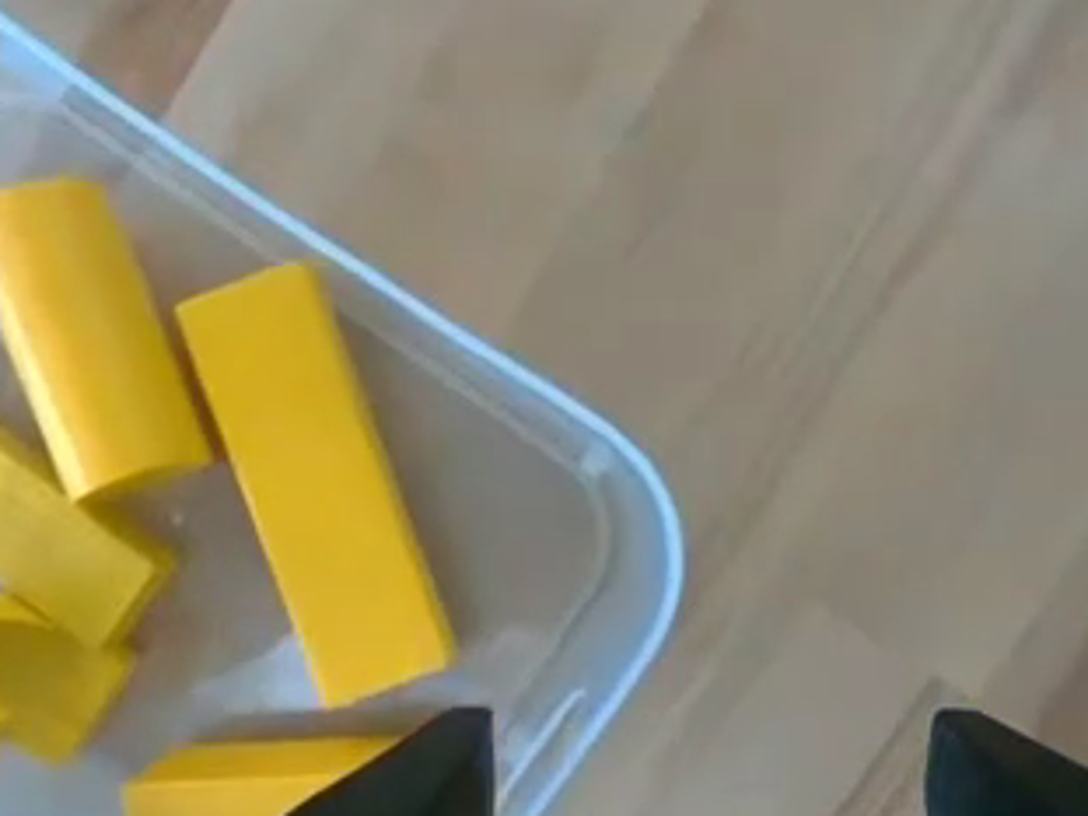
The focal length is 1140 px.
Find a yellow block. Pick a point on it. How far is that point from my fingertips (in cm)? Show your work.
Where the fingertips would meet: at (731, 769), depth ≈ 11.0 cm
Yellow block: at (264, 348), depth ≈ 23.5 cm
Ahead = object depth − fingertip depth = 23.5 − 11.0 = 12.5 cm
Right of the fingertips ≈ -8.5 cm
Down from the fingertips ≈ -6.5 cm
Total distance = √(ahead² + right² + down²) = √(12.5² + (-8.5)² + (-6.5)²) = 16.5 cm
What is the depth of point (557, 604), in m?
0.258
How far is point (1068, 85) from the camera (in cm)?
24.6
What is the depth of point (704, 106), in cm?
24.8
